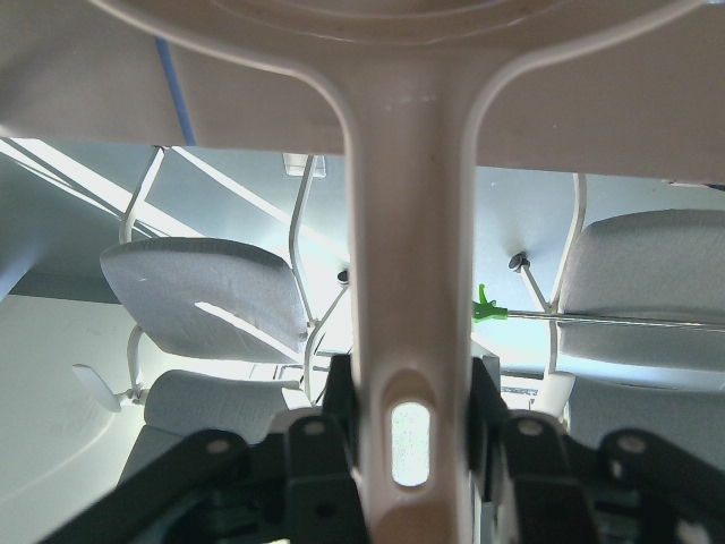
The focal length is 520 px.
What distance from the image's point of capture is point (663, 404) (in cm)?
114.6

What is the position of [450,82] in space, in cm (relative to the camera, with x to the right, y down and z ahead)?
(2.0, -4.5, 12.5)

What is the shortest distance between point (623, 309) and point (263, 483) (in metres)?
1.154

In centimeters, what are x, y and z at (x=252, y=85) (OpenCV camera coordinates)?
(-9.2, -14.8, 42.0)

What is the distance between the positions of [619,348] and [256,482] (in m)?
1.261

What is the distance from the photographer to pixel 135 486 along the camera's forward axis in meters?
0.090

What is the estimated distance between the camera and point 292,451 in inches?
3.95

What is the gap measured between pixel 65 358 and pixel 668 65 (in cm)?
179.6

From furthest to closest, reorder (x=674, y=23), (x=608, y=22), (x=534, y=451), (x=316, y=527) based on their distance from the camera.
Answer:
(x=674, y=23) → (x=608, y=22) → (x=534, y=451) → (x=316, y=527)

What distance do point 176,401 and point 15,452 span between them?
513 millimetres

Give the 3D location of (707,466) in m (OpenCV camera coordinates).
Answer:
(0.063, 0.036, 0.097)

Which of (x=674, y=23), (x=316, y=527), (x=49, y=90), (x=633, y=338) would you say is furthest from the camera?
(x=633, y=338)

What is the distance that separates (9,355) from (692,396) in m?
1.940

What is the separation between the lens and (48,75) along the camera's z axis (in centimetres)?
43.9

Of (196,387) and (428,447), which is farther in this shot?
(196,387)

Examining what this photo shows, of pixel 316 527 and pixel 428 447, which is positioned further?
pixel 428 447

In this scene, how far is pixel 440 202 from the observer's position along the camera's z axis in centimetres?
12.9

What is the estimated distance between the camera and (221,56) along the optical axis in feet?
0.440

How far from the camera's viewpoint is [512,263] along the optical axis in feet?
5.250

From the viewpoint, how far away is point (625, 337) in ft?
3.847

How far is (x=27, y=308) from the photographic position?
177.8 centimetres

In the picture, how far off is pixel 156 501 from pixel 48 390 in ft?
5.948

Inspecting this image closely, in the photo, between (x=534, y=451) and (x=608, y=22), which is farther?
(x=608, y=22)
